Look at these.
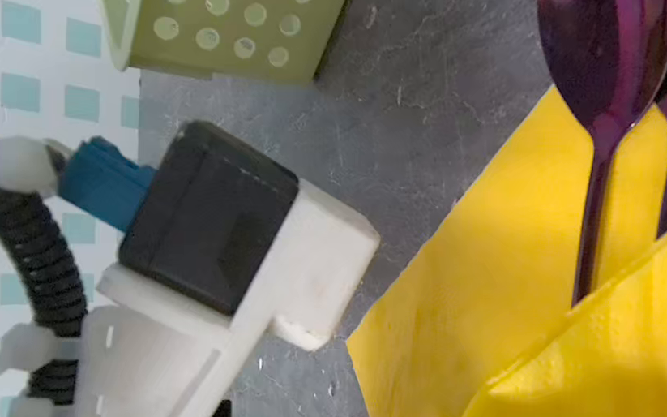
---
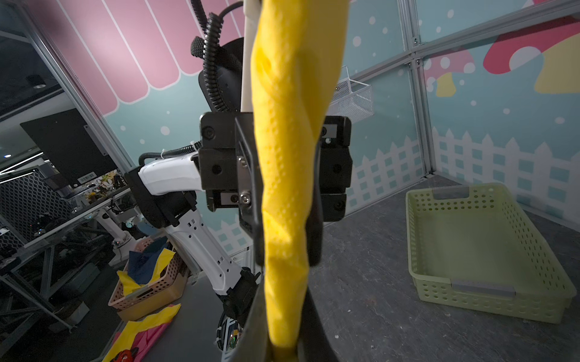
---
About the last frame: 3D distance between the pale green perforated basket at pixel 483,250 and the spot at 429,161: 16.3 inches
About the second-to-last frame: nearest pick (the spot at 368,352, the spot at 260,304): The spot at 260,304
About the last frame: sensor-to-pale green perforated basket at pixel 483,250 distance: 18.2 inches
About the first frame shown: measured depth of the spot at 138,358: 5.2 inches
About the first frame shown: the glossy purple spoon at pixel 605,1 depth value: 4.9 inches
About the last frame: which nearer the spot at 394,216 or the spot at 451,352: The spot at 451,352
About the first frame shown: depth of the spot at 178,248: 4.6 inches
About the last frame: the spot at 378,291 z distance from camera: 19.0 inches
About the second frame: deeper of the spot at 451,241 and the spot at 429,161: The spot at 429,161
